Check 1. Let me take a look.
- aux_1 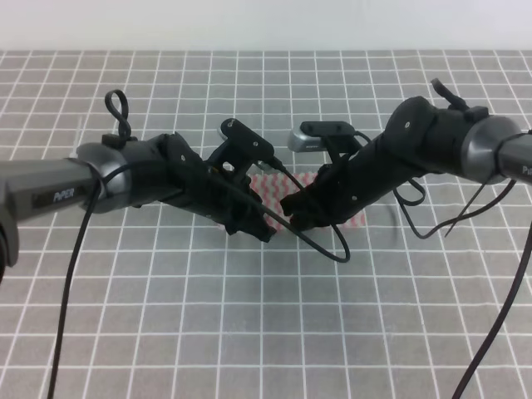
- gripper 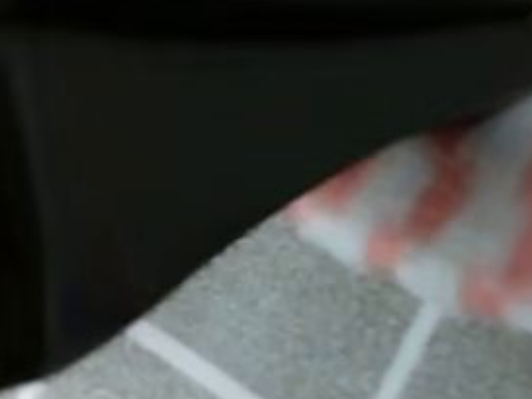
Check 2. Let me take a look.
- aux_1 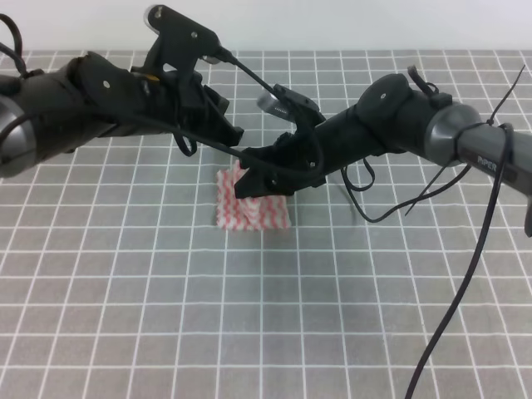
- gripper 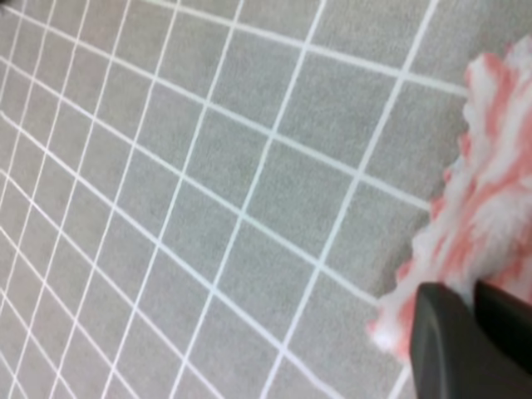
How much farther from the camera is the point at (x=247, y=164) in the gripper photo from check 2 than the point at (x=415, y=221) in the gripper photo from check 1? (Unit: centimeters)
7.7cm
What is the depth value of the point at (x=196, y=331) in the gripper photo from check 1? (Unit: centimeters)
Roughly 16.2cm
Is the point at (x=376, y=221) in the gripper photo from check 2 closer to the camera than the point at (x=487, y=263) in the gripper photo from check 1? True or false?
False
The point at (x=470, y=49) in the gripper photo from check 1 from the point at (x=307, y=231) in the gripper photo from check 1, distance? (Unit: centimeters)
Roughly 4.1cm
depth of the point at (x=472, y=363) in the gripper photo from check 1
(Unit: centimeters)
Roughly 14.5cm
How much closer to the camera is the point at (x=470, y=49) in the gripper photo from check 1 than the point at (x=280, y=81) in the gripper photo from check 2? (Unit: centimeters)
9.3cm
